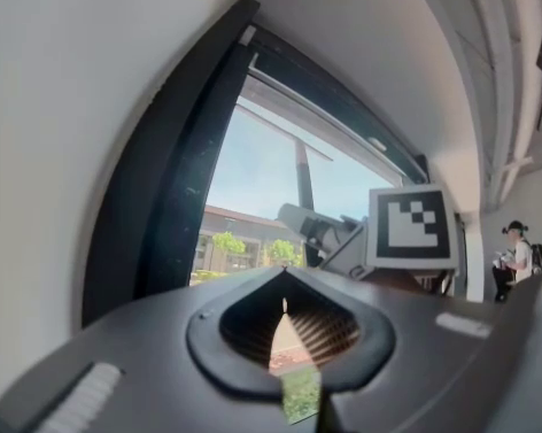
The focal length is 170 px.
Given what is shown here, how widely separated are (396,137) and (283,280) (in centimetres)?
54.6

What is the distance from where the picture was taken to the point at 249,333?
0.272 ft

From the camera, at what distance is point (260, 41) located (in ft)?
0.666

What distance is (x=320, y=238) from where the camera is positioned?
0.599ft

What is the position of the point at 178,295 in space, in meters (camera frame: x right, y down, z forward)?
(-0.044, 0.039, 0.077)

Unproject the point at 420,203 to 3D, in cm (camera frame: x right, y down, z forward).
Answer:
(11.5, -0.6, 10.8)

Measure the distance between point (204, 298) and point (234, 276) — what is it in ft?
0.080

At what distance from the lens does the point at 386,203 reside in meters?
0.124

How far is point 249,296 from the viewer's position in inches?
3.26

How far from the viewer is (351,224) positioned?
0.161 metres

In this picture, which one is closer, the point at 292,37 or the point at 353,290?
the point at 353,290

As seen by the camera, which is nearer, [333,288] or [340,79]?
[333,288]

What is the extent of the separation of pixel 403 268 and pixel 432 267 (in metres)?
0.020

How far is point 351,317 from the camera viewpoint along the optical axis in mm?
64

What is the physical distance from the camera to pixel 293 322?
0.109 metres

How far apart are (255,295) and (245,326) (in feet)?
0.053

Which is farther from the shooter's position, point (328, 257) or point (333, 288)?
point (328, 257)

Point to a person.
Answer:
[521, 257]
